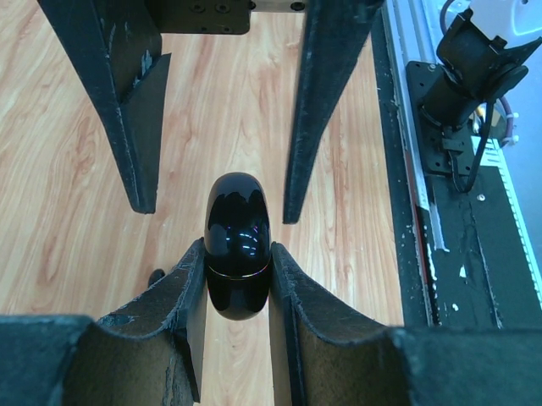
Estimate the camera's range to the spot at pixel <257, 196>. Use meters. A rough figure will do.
About 0.13 meters
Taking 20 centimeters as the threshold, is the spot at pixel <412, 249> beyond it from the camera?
Yes
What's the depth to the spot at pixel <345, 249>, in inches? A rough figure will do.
About 16 inches
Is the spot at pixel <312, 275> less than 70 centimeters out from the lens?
Yes
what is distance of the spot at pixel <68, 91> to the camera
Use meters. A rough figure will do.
About 0.45 meters
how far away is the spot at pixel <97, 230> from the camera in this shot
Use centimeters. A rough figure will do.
About 37 centimeters
